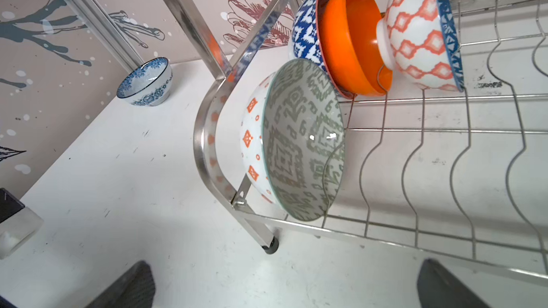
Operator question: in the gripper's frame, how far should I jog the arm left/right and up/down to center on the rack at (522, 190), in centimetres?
19.9 right; 6.3 down
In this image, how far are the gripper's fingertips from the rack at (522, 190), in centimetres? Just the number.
23.7
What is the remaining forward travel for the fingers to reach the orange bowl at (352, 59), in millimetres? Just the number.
168
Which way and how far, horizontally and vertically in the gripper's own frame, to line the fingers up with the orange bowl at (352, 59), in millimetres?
60 right; 26 up
